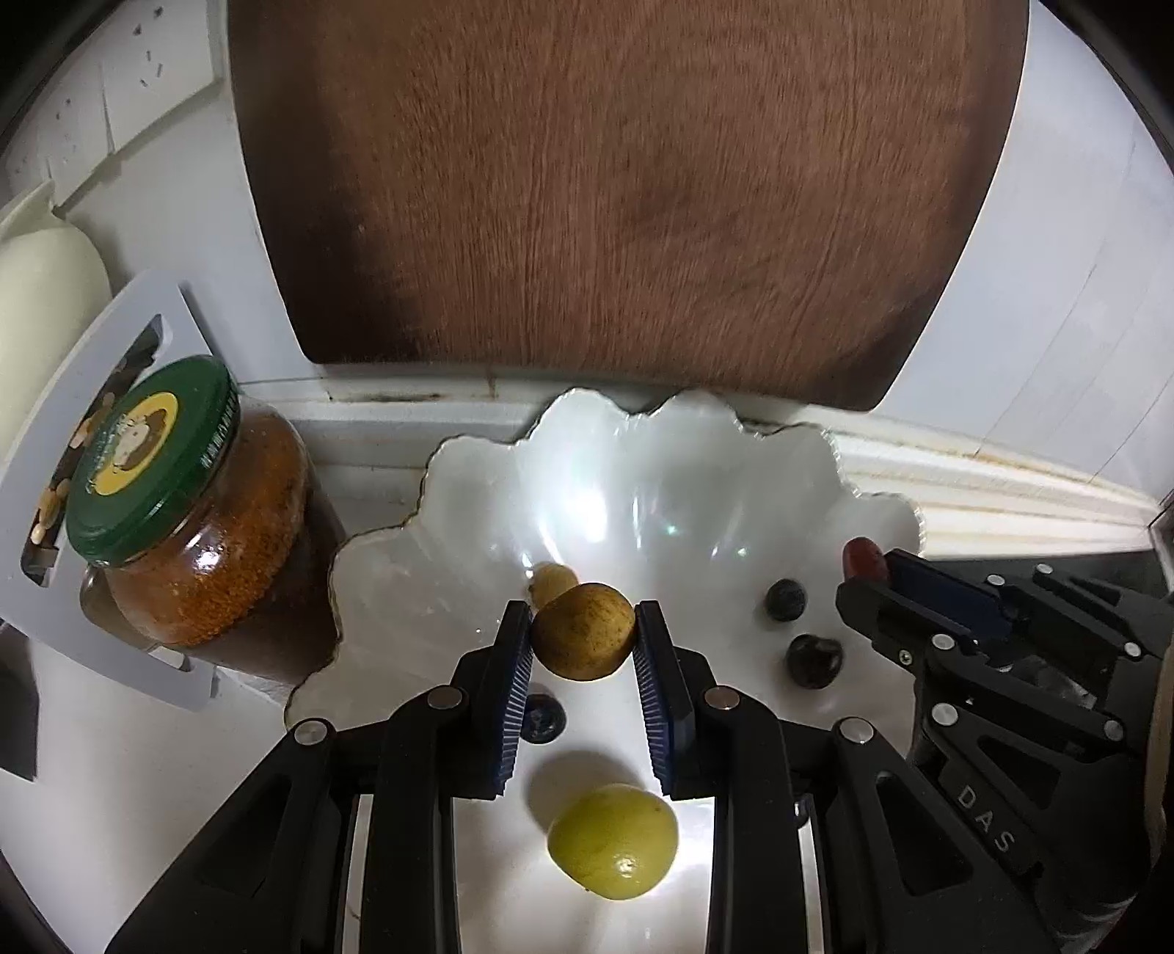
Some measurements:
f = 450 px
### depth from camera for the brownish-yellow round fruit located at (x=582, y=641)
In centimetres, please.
approximately 10.5 cm

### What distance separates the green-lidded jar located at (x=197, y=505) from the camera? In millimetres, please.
approximately 96 mm

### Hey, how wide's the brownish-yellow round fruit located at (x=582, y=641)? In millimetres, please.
approximately 27 mm

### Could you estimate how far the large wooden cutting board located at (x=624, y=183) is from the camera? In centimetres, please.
approximately 11.5 cm

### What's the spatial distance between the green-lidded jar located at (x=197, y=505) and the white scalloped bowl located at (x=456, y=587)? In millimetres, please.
approximately 116 mm

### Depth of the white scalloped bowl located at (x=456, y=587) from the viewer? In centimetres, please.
approximately 19.0 cm

